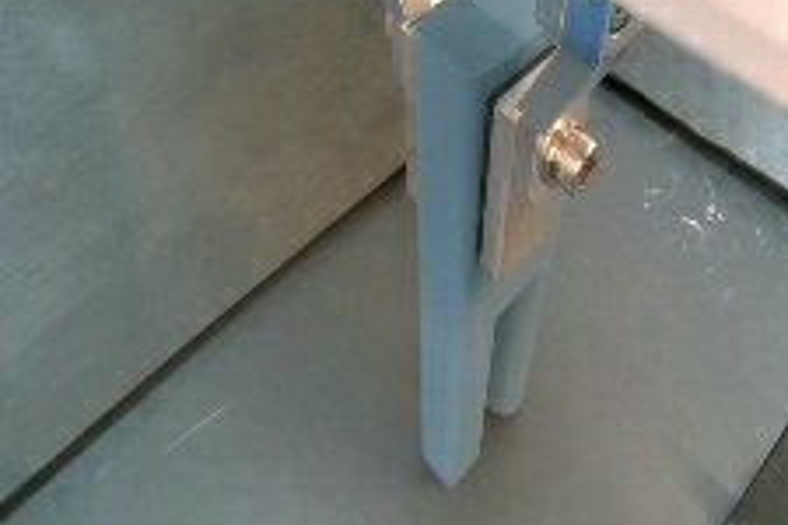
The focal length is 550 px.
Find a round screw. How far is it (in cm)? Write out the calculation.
Pixel: (569, 155)
Edges: (540, 143), (593, 170)
Span in the image = sqrt((593 - 540)^2 + (170 - 143)^2) = 59 px
Physical span: about 1.1 cm
Depth = focal length * physical span / span in the image = 550 * 1.1 / 59 = 10.3 cm
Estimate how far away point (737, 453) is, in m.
0.234
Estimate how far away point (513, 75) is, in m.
0.118
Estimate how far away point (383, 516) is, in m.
0.222
